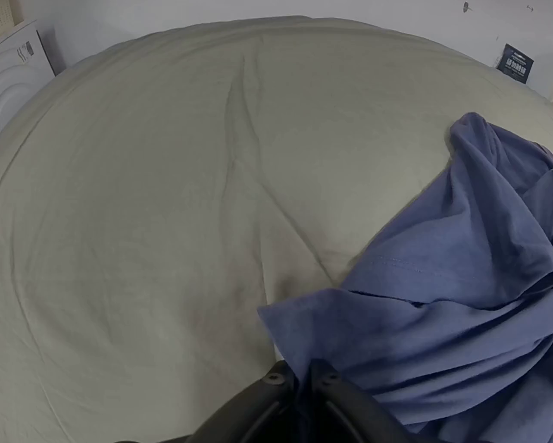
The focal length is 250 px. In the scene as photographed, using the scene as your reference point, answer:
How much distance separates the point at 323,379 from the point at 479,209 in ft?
0.541

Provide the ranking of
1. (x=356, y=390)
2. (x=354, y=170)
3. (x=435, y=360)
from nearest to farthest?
(x=356, y=390) → (x=435, y=360) → (x=354, y=170)

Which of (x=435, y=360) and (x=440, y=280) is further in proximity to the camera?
(x=440, y=280)

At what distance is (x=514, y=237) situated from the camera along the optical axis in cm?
11.3

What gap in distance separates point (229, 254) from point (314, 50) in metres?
0.365

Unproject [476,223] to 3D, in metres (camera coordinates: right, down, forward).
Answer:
(0.142, -0.004, 0.136)

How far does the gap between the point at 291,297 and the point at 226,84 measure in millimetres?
253

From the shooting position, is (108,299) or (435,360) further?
(108,299)

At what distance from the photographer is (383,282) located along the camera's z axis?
0.113 m

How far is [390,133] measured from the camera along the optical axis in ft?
0.643

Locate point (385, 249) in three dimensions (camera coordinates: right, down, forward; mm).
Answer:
(58, 14, 122)

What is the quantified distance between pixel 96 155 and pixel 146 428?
24.3 centimetres

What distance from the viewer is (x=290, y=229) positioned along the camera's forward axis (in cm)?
14.3

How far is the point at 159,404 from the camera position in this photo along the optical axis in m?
0.091

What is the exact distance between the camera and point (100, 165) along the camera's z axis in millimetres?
196

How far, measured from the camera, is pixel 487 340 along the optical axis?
0.297 feet

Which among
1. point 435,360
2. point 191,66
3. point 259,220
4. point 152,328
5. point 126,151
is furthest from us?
point 191,66

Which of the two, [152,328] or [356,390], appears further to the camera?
[152,328]

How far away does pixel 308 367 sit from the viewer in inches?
3.68

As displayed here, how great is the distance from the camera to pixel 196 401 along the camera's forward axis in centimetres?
9.2

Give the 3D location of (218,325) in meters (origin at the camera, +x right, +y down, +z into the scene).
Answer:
(-0.030, 0.051, 0.113)

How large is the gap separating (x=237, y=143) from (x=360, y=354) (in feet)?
0.559

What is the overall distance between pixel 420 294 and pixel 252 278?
0.091m
